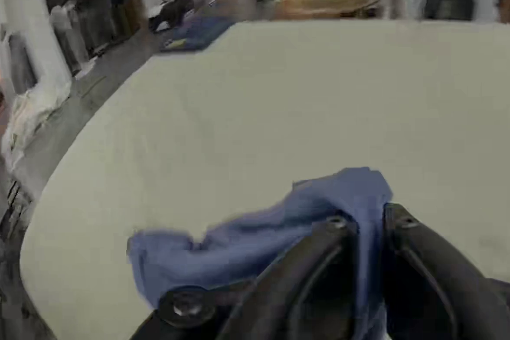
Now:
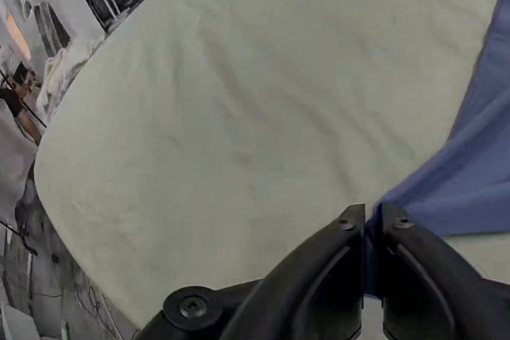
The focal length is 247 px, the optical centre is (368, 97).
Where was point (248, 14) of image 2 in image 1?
[185, 197]
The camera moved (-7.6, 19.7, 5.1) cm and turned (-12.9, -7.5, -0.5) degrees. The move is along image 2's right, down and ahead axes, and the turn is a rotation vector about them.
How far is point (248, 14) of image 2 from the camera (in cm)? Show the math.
In image 1: (185, 197)
Lens distortion: too large to triangulate
Estimated depth ≈ 31.1 cm
